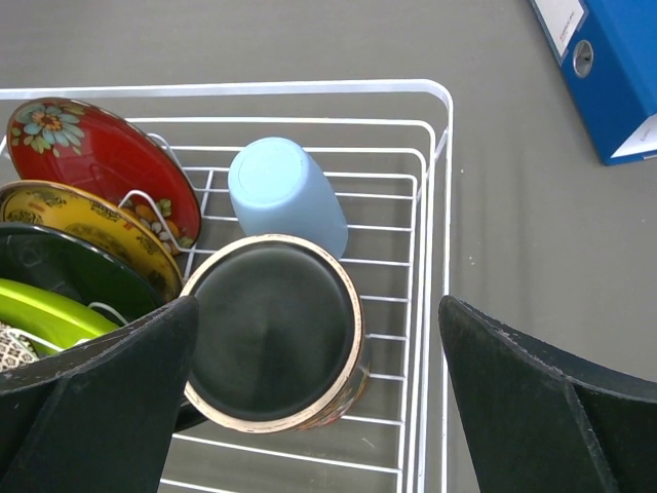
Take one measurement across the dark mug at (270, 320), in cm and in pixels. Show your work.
Physical size ≈ 9.5 cm
Edges: (263, 235), (280, 431)
Size in pixels = √((280 − 263)² + (431 − 235)²) = 197 px
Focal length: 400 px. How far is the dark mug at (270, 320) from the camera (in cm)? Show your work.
Depth = focal length × physical size ÷ size in pixels = 400 × 9.5 ÷ 197 = 19.3 cm
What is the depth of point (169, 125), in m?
0.426
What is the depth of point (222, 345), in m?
0.196
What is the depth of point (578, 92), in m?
0.349
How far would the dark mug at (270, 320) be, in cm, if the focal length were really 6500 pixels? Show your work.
Depth = focal length × physical size ÷ size in pixels = 6500 × 9.5 ÷ 197 = 313.5 cm
